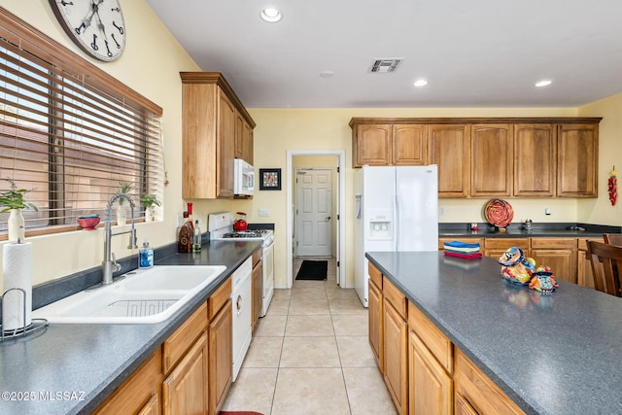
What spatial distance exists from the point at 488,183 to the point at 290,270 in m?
2.98

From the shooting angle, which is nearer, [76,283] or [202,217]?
[76,283]

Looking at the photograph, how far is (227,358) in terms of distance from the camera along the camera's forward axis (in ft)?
6.08

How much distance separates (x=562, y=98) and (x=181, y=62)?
4594mm

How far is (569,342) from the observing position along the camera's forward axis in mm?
847

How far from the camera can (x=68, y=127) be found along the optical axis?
1.38m

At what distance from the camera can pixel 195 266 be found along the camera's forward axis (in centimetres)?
188

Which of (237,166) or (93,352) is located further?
(237,166)

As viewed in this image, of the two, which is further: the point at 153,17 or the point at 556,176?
the point at 556,176

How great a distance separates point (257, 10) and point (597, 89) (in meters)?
4.11

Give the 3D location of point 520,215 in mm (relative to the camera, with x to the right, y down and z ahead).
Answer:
(3015, 112, 4180)

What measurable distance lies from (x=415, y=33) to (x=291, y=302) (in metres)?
3.12

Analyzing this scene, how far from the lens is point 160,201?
7.07 ft

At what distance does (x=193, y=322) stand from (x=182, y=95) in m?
1.96

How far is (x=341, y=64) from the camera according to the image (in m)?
2.84

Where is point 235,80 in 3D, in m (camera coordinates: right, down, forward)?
(-0.83, -1.40, 3.19)

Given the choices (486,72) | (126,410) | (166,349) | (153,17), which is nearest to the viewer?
(126,410)

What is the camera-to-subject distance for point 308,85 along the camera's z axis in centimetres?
332

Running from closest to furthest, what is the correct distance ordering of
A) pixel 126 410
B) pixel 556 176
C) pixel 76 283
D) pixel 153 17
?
pixel 126 410
pixel 76 283
pixel 153 17
pixel 556 176

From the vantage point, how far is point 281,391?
78.4 inches

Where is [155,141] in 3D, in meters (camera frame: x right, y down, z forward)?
(-1.14, -0.48, 2.12)

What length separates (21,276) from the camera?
92cm

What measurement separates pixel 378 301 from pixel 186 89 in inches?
90.9
